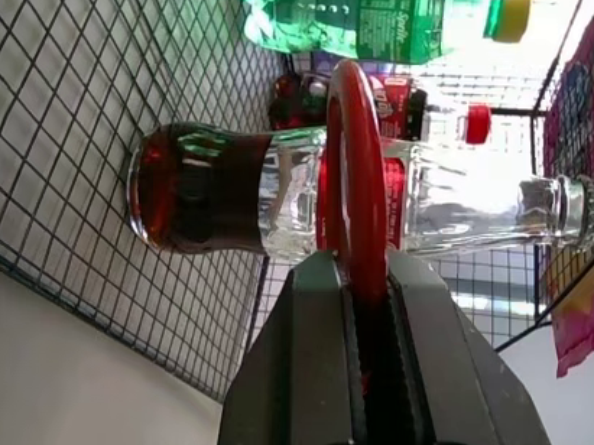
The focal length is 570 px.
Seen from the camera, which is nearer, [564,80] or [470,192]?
[470,192]

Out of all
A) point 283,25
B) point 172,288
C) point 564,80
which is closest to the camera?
point 172,288

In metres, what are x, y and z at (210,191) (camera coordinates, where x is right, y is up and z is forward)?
(-0.033, 0.012, 0.218)

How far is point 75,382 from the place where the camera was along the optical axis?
7.69 inches

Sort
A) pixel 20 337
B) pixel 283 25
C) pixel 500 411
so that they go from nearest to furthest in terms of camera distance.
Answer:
pixel 500 411 → pixel 20 337 → pixel 283 25

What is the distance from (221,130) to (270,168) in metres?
0.03

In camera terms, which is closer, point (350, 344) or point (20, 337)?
point (350, 344)

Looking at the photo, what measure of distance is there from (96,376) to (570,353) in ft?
0.86

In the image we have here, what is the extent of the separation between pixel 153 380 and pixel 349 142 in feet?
0.68

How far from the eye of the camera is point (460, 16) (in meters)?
0.31

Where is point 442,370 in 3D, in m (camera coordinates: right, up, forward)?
(0.017, -0.017, 0.064)

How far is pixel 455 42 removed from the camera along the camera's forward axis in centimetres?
31.8

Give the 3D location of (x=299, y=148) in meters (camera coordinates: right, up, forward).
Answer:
(0.001, 0.028, 0.214)

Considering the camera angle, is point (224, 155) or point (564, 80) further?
point (564, 80)

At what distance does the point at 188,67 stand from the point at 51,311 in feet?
0.44

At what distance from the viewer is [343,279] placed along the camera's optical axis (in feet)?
0.25

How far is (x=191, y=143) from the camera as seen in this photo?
0.22 m

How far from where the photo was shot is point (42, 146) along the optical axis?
0.554 feet

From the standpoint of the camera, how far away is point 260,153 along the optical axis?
0.22m

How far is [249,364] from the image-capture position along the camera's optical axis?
2.74 inches

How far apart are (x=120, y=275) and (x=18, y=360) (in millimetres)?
63

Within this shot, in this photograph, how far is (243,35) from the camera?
1.103ft

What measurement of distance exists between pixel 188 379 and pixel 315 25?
20.4cm
